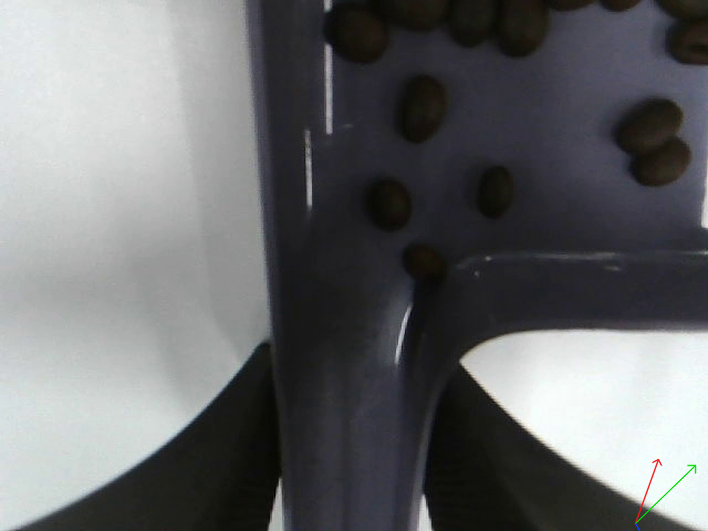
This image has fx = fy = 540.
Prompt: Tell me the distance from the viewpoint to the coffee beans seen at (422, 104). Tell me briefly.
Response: Somewhere near 9.9 cm.

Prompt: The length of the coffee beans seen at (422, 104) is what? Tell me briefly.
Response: Around 1.2 cm long.

